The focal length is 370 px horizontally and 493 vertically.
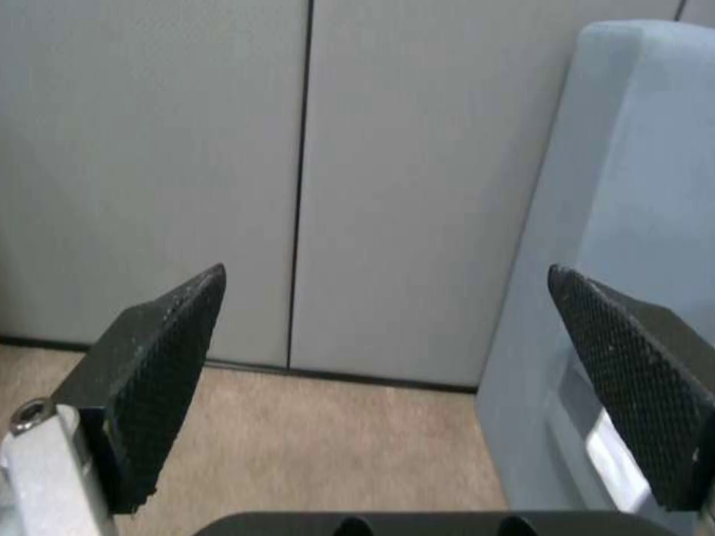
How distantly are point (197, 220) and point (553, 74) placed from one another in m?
0.578

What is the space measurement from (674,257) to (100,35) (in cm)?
76.8

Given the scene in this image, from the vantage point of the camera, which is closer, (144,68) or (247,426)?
(144,68)

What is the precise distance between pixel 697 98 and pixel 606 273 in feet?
0.526

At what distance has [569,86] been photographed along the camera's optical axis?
497mm

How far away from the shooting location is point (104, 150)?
0.567 m

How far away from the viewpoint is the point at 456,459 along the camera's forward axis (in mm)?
698

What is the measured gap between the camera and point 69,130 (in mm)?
553

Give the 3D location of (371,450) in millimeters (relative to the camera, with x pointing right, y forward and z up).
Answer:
(25, 676, -249)

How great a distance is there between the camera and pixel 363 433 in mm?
701

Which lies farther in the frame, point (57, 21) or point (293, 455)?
point (293, 455)

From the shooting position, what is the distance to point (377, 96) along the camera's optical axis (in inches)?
21.36

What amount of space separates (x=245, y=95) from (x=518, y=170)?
0.430 meters

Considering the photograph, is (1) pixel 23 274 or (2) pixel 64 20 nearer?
(2) pixel 64 20

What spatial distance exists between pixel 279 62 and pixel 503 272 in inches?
17.94

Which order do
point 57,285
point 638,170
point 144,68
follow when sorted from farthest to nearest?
point 57,285 → point 144,68 → point 638,170

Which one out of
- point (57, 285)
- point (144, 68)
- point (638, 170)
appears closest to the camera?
point (638, 170)

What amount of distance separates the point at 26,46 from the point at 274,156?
348 millimetres

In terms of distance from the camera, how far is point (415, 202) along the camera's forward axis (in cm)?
61.2

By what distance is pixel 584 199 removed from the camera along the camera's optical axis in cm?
44.4

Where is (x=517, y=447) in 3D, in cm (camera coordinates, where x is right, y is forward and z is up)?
(23.4, 54.3, -19.7)

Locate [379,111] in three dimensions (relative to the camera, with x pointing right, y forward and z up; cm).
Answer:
(3.3, 55.1, 17.5)

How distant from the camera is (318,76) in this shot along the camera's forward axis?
53.0cm
